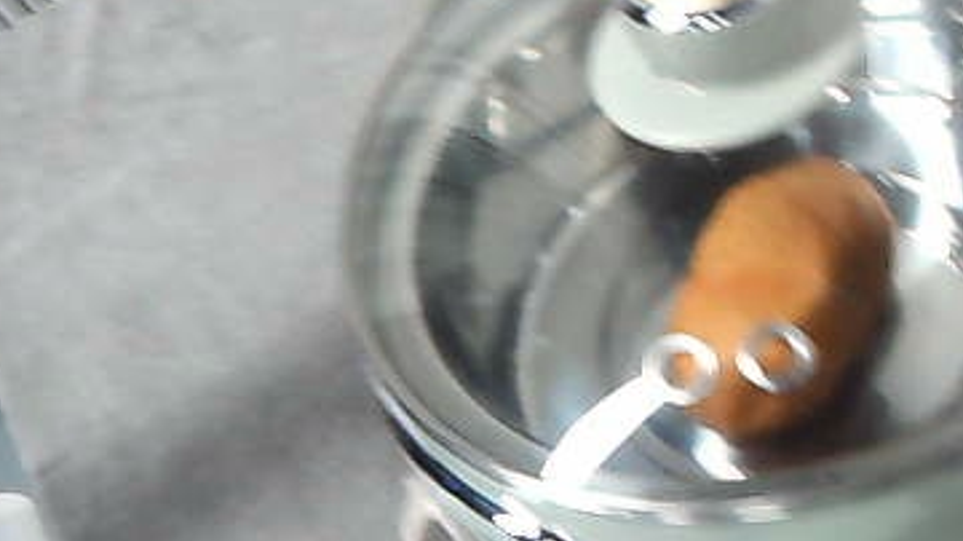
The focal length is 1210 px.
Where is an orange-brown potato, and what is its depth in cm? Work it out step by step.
Location: (798, 245)
Opposite edges: (717, 427), (847, 166)
Apparent size = sqrt((847 - 717)**2 + (427 - 166)**2) = 292 px
Physical size ~ 8.9 cm
Distance = focal length * physical size / apparent size = 1210 * 8.9 / 292 = 36.9 cm
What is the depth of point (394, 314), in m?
0.35
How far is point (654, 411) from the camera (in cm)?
41.1
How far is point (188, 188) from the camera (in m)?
0.60
